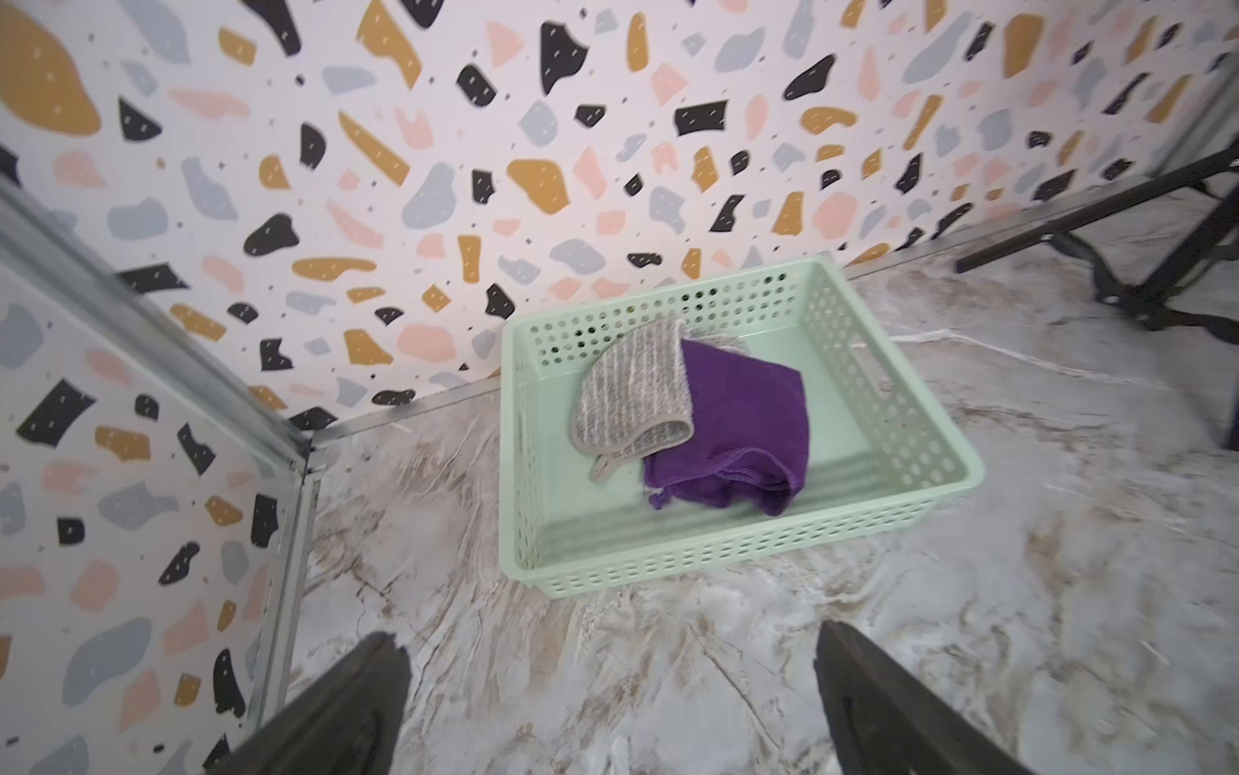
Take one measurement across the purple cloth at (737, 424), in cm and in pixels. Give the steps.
True size ≈ 14.5 cm
Edges: (715, 507), (755, 359)
Apparent size = √((755 - 715)² + (507 - 359)²) = 153 px
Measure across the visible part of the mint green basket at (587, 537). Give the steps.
True size ≈ 33.4 cm
Edges: (501, 464), (920, 380)
Apparent size = √((920 - 501)² + (464 - 380)²) = 427 px
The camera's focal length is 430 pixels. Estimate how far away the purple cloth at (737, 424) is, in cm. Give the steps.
Distance = focal length · true size / apparent size = 430 · 14.5 / 153 = 40.8 cm
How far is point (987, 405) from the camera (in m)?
0.41
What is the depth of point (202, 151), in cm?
31.8
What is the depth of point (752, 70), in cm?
37.9
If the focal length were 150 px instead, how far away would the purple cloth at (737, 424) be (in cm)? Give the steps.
Distance = focal length · true size / apparent size = 150 · 14.5 / 153 = 14.2 cm
